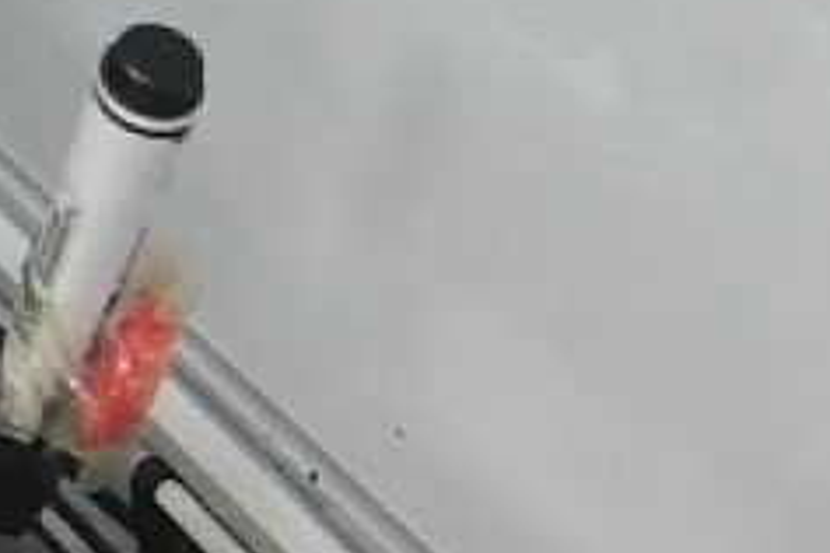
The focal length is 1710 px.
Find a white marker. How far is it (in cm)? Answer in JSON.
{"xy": [145, 103], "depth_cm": 24.9}
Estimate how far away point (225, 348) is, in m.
0.457
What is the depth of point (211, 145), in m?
0.399
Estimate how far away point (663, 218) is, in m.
0.282
